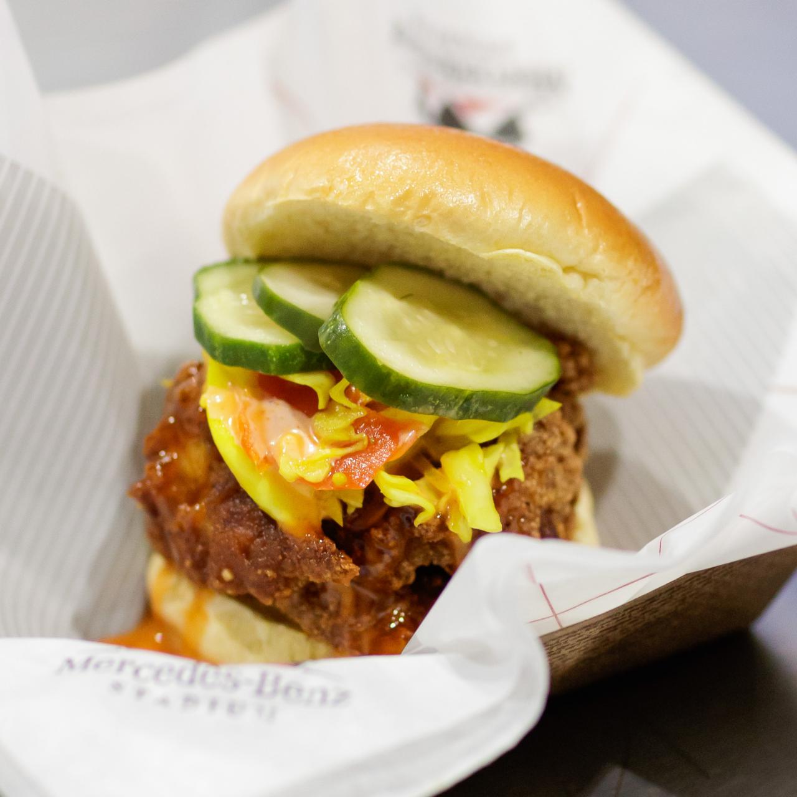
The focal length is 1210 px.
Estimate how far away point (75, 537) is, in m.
0.304
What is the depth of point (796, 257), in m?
0.344
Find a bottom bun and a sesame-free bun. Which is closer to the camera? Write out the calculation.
Bottom bun: pixel (255, 629), depth: about 29.1 cm
Sesame-free bun: pixel (469, 233), depth: about 25.2 cm
Compare the depths: 25.2 < 29.1
Closer to the camera: sesame-free bun
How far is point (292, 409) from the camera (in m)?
0.269
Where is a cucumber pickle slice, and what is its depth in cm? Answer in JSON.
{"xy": [436, 348], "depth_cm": 25.8}
